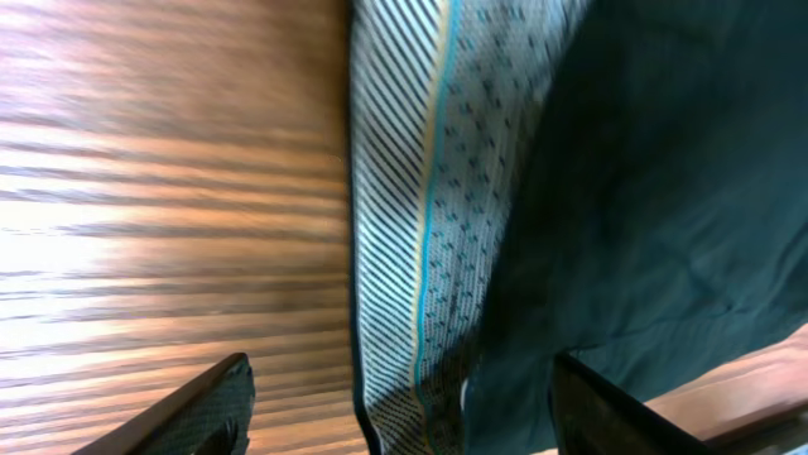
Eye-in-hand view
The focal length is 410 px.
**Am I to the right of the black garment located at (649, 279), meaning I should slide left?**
No.

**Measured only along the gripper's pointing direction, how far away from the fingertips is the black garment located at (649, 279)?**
2.8 inches.

